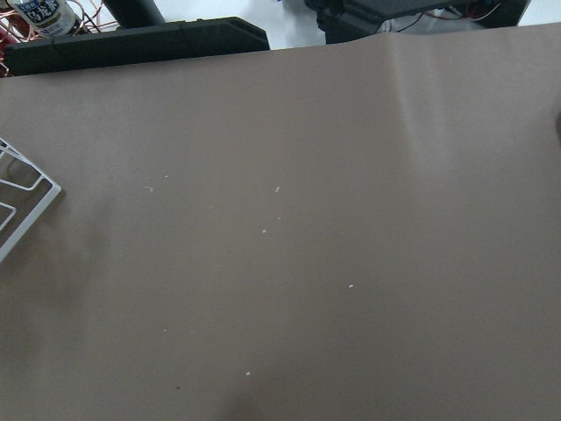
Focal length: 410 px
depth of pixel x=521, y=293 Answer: 42.8 centimetres.
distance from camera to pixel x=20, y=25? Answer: 65.2 centimetres.
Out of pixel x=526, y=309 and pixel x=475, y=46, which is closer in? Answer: Pixel x=526, y=309.
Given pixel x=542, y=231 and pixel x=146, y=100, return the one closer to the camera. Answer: Pixel x=542, y=231.
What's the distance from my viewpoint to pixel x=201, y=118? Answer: 54.5 centimetres.
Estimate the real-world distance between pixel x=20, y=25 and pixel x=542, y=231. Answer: 80.1 centimetres.
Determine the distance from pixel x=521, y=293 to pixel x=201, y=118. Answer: 43.3 centimetres.
